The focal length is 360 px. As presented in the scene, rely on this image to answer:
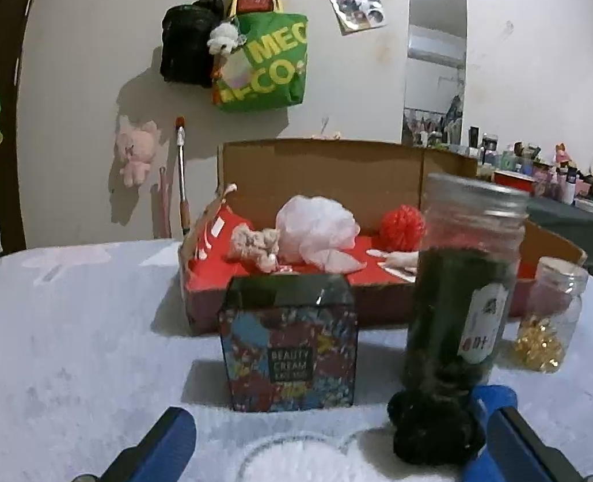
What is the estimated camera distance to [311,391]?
6.90 inches

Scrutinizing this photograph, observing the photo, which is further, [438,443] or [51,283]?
[51,283]

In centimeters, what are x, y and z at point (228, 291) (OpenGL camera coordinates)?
(-3.5, -2.5, -17.9)

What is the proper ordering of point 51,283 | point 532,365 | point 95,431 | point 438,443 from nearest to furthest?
1. point 438,443
2. point 95,431
3. point 532,365
4. point 51,283

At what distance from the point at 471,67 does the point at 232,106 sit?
1.082 meters

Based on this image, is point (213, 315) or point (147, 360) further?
point (213, 315)

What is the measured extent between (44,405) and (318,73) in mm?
1434

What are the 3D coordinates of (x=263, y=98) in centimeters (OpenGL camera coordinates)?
(-12.7, 51.4, -119.7)

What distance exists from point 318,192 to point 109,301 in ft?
1.006

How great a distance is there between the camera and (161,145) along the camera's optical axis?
53.07 inches

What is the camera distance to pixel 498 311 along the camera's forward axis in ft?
0.517

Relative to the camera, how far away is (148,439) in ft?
0.274

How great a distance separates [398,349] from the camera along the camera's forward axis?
23.1 cm

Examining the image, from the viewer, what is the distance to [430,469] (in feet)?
0.428

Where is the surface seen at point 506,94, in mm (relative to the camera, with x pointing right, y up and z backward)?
(982, 778, -1411)

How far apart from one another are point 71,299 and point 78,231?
133.3 centimetres

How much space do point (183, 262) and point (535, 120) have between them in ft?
6.194

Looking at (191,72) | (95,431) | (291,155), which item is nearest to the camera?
(95,431)

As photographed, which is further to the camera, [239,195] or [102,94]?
[102,94]

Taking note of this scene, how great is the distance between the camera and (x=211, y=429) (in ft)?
0.525

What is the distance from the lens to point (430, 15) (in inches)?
50.85

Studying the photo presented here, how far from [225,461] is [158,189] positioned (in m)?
1.409

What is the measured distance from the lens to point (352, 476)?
131mm
